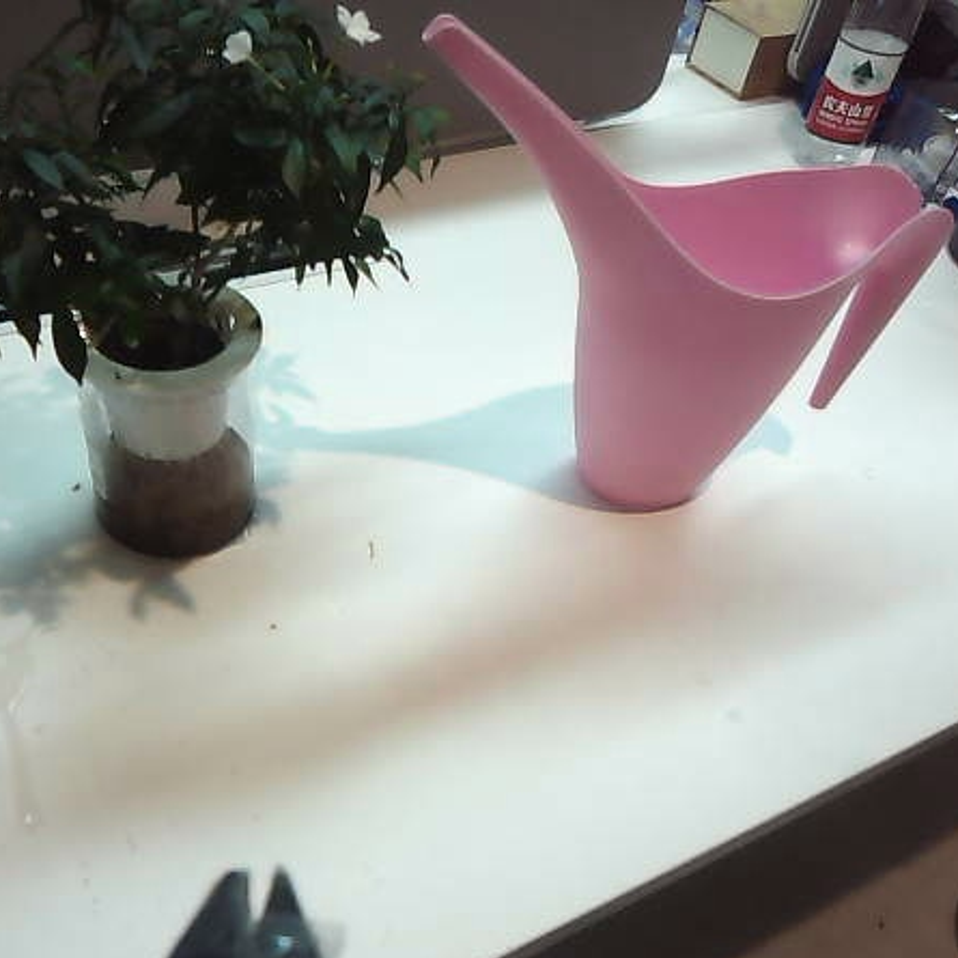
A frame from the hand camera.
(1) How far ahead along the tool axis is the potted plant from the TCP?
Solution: Roughly 15.4 inches.
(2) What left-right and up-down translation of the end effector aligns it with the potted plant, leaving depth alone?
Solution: Left: 2.0 inches, up: 1.3 inches.
